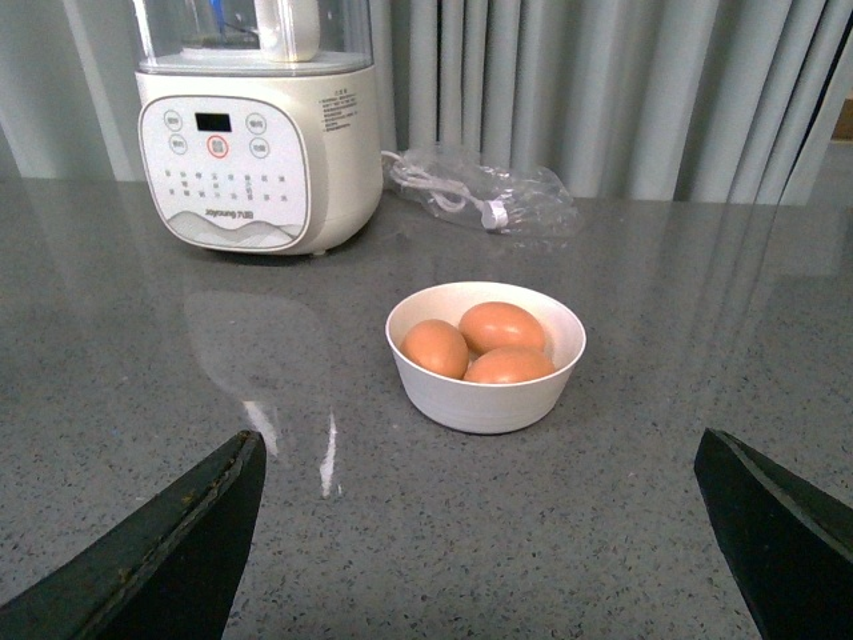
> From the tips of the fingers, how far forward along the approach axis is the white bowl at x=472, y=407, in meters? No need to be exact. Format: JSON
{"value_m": 0.15}
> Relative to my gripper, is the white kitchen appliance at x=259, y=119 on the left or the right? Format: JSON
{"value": "left"}
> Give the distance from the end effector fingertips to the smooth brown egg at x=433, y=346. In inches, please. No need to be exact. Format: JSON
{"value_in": 8}
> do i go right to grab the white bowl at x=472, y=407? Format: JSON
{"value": true}
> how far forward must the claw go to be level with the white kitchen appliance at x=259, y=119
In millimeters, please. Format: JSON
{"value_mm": 371}
